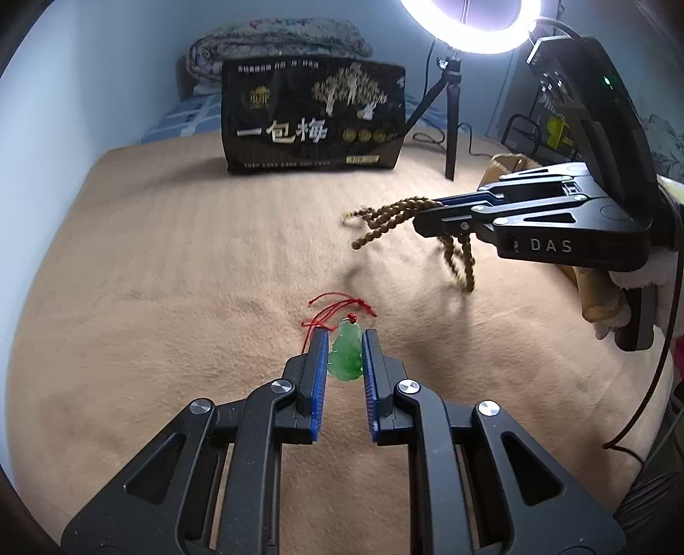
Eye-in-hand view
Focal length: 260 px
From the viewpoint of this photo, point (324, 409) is 13.7 cm away.
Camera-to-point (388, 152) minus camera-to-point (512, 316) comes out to 13.3 cm.
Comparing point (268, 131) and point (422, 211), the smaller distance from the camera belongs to point (422, 211).
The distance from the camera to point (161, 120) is 55.1 cm.
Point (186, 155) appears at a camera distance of 32.8 cm.
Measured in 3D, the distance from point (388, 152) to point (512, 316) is 25.7 cm.
